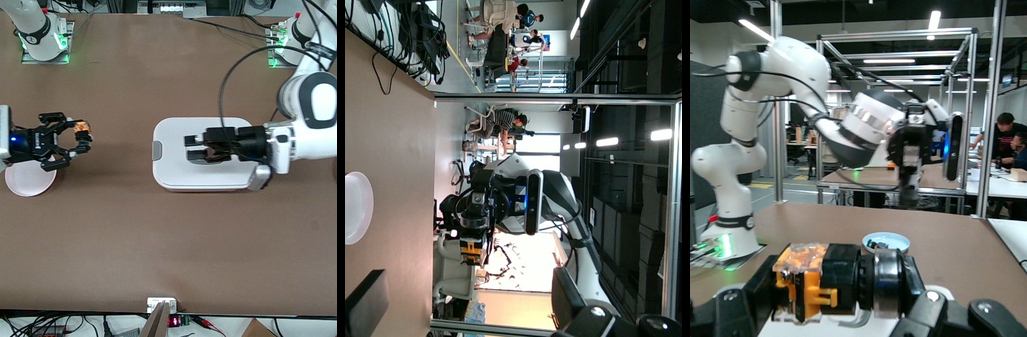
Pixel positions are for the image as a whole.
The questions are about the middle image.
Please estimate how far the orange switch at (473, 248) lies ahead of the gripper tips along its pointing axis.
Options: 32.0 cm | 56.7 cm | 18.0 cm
32.0 cm
